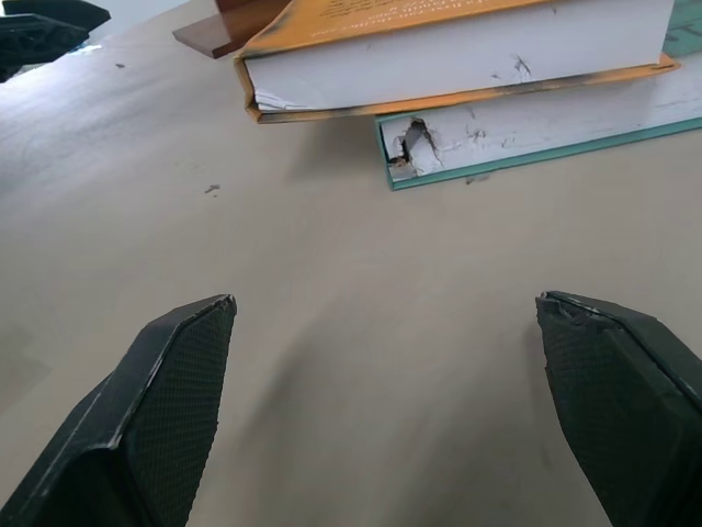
the surface at (459,237) camera distance - 150 millimeters
depth of the surface at (496,369) - 109 millimeters
farther from viewpoint the surface at (658,495) vs the surface at (412,90) - The surface at (412,90)
camera range to the surface at (291,232) - 175 millimeters
closer: the surface at (506,269) or the surface at (592,467) - The surface at (592,467)
